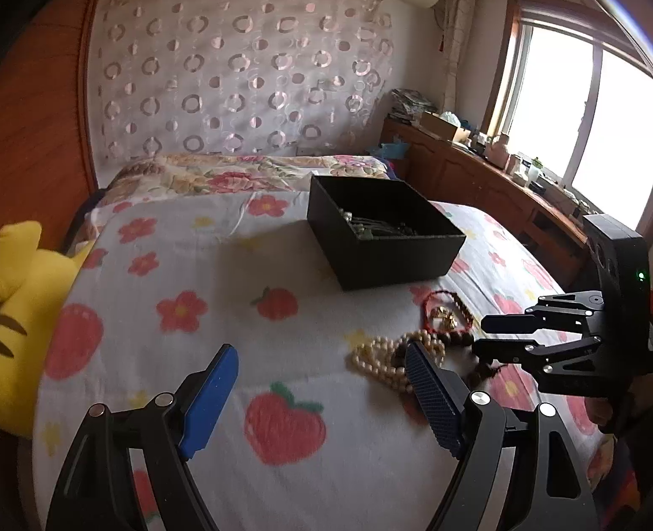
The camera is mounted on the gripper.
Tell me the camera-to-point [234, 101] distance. 152 centimeters
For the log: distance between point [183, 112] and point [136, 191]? 109 centimeters
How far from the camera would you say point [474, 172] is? 133 centimeters
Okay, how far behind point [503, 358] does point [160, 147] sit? 135 centimeters
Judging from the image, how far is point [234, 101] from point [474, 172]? 169 centimeters
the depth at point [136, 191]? 76 centimeters
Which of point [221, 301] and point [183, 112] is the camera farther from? Point [183, 112]
